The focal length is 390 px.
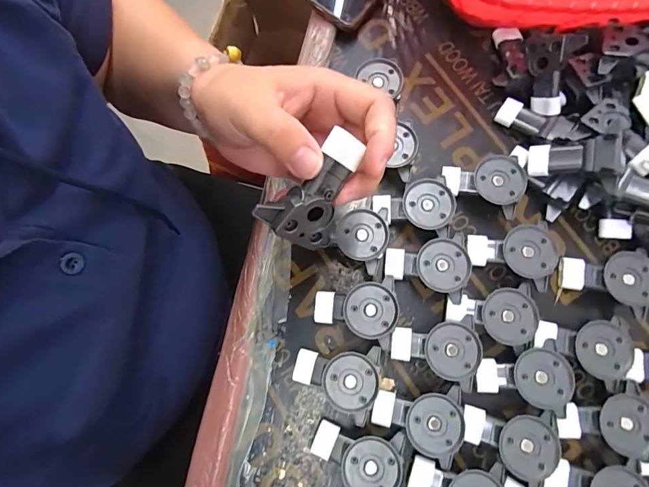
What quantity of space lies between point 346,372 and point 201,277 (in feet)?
0.56

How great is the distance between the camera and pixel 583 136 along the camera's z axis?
1.090ft

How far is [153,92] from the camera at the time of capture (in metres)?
0.31

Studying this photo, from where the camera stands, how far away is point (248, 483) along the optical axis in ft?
1.02

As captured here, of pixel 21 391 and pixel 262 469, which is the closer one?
pixel 21 391

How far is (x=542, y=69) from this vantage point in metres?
0.34

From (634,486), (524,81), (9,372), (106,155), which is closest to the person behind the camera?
(9,372)

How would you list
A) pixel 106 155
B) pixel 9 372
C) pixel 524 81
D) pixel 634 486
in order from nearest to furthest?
pixel 9 372 → pixel 106 155 → pixel 634 486 → pixel 524 81

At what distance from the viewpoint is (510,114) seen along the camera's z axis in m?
0.36

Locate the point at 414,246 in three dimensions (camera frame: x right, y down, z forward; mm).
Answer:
(80, 3, 353)

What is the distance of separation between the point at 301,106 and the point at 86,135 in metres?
0.13

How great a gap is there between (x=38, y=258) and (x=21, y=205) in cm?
2.7

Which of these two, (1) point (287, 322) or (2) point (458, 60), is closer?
(1) point (287, 322)

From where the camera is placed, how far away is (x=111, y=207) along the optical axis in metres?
0.24

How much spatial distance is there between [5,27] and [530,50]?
0.38 m

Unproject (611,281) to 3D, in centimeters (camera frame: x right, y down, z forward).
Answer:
(23.3, 3.1, 32.4)

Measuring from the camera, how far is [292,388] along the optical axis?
327 millimetres

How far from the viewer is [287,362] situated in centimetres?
33.2

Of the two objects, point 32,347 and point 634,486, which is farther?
point 634,486

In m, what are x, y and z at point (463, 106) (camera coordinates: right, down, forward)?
(0.135, -0.133, 0.381)

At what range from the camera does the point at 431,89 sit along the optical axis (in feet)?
1.25

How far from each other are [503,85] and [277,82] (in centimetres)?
24.9

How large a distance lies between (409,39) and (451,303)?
0.28 m
